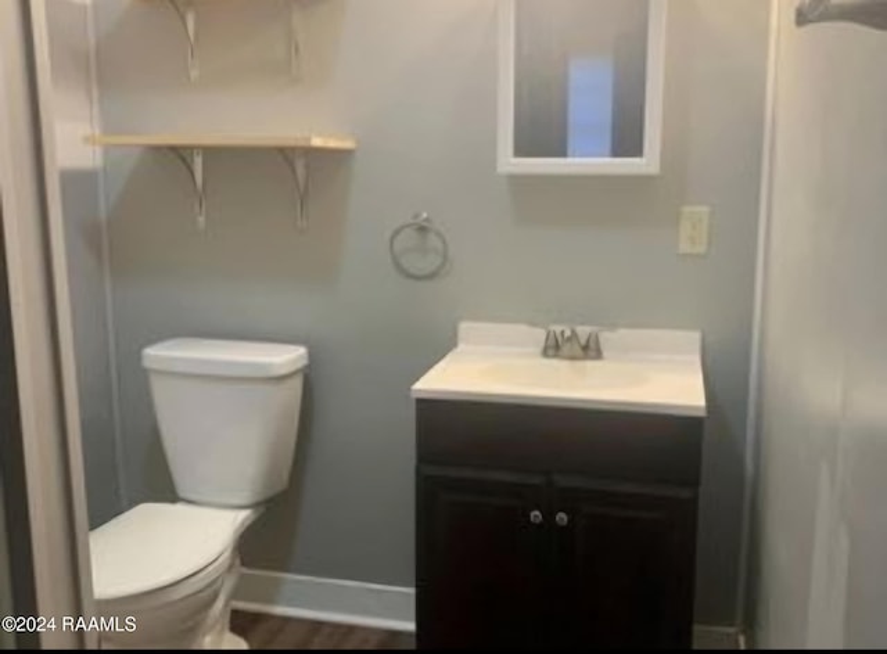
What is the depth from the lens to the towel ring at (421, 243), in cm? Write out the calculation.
Opposite edges: (420, 211), (420, 281)
Real size across the line of sight ≈ 18.9 cm
Size in the image = 281 − 211 = 70 px
Focal length ≈ 860 px
Distance = focal length × real size / size in the image = 860 × 18.9 / 70 = 232.2 cm
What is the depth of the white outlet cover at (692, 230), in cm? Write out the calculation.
Opposite edges: (695, 205), (692, 255)
Real size across the line of sight ≈ 12.7 cm
Size in the image = √((695 − 692)² + (255 − 205)²) = 50 px
Distance = focal length × real size / size in the image = 860 × 12.7 / 50 = 218.4 cm
